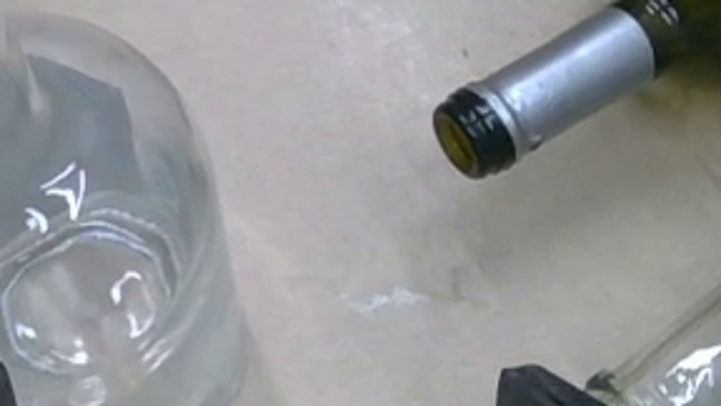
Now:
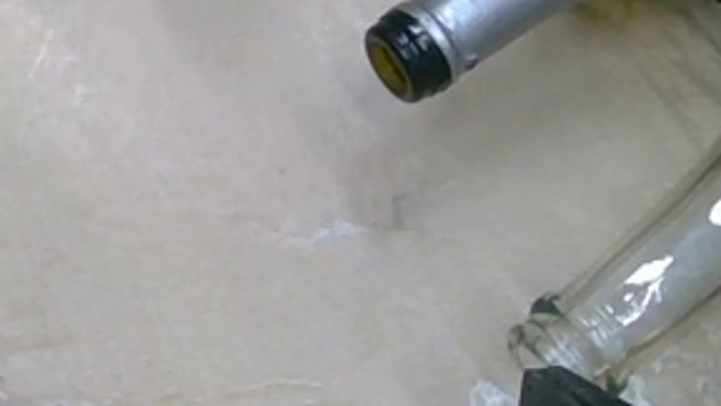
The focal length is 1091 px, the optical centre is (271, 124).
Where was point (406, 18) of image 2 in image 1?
[474, 98]
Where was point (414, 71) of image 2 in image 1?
[480, 148]
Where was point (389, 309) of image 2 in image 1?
[443, 377]
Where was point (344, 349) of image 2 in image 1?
out of view
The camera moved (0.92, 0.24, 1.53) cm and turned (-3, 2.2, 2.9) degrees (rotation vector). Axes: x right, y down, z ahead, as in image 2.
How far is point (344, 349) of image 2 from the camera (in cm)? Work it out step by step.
In image 1: out of view, so can't triangulate
Estimated depth ≈ 34.6 cm
